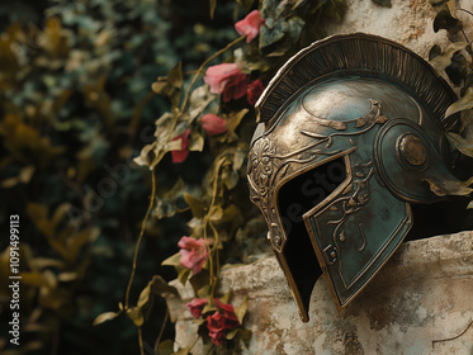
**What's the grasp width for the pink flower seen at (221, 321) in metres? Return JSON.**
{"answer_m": 0.05}

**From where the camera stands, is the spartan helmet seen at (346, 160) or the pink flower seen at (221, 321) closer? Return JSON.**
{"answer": "spartan helmet"}

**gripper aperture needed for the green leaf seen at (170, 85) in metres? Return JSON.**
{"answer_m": 0.04}

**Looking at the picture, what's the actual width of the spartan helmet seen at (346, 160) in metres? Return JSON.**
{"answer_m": 0.23}

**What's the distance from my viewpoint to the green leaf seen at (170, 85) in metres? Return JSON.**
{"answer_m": 1.32}

